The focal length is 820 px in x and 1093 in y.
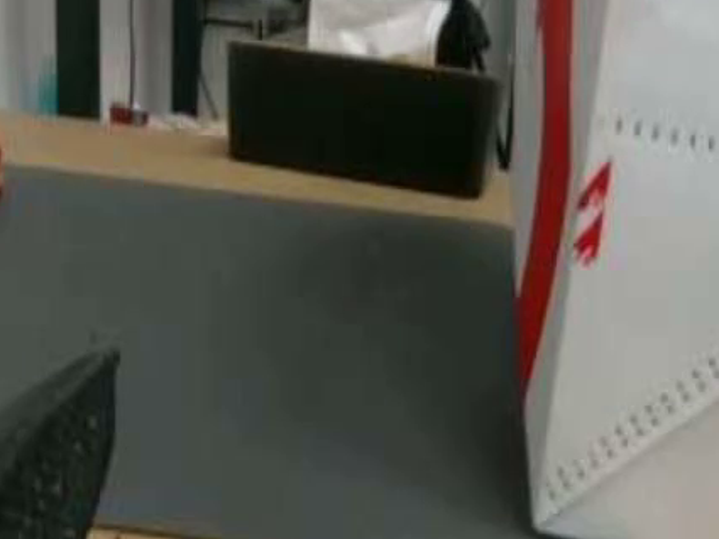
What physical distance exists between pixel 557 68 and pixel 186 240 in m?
0.29

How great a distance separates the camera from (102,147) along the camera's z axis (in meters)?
0.72

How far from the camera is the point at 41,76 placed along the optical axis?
1.07m

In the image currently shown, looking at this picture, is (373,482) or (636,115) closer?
(636,115)

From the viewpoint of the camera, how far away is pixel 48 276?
16.06 inches

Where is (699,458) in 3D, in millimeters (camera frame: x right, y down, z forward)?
(87, 37, 205)

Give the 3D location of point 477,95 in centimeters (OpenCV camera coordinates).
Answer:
(9.6, -10.5, 67.0)

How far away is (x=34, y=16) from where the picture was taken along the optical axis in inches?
40.70

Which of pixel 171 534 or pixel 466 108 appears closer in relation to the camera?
pixel 171 534

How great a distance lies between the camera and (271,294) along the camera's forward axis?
40.7 centimetres

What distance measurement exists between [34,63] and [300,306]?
77.8 centimetres

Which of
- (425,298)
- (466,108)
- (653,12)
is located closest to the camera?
(653,12)

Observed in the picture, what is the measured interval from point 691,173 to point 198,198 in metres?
0.43

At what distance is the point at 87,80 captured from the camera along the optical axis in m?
0.99

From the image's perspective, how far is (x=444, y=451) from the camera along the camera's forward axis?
0.886ft

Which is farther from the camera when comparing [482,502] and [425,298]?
[425,298]

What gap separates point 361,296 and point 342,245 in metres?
0.09

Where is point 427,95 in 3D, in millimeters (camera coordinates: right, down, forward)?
(55, -105, 675)

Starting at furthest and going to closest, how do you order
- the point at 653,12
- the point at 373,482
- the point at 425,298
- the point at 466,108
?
1. the point at 466,108
2. the point at 425,298
3. the point at 373,482
4. the point at 653,12

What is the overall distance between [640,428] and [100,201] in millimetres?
422

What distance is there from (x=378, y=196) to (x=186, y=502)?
440 mm

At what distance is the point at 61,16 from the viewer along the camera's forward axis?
3.190 ft

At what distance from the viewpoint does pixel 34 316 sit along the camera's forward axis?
35.7 centimetres
